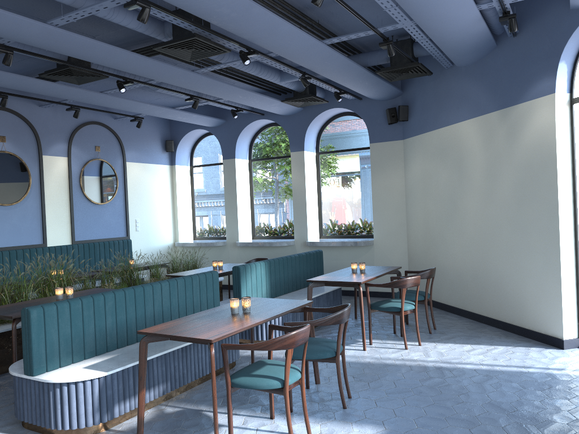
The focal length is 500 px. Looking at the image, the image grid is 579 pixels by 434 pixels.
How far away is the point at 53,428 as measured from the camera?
3.60 metres

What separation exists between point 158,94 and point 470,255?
6374 millimetres

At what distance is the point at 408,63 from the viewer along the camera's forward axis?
259 inches

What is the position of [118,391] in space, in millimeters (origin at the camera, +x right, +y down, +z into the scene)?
(-1298, 1328, 3805)

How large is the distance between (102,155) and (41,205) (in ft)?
5.20

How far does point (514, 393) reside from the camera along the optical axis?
411cm

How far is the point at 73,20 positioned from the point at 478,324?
5825 millimetres

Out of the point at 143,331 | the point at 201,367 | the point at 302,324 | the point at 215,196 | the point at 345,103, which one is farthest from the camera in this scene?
the point at 215,196

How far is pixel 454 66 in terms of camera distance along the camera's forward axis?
22.6ft

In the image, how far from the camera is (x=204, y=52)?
5.60 m

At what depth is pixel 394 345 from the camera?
5673mm

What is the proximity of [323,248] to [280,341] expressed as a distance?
604 centimetres

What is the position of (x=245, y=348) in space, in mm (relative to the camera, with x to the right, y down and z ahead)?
(-289, 861, 3269)

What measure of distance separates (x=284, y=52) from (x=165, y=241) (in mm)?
6178

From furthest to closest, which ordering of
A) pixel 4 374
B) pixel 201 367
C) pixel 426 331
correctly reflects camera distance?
pixel 426 331 → pixel 4 374 → pixel 201 367

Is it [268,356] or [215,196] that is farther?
[215,196]

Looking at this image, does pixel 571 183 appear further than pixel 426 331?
No

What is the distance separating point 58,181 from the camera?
862cm

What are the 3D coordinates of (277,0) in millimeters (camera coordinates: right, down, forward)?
(-129, -2299, 5316)

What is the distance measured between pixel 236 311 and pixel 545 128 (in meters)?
3.82

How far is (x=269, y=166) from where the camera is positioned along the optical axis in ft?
33.9

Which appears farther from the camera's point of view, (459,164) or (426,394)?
(459,164)

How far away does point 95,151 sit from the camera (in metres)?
9.30
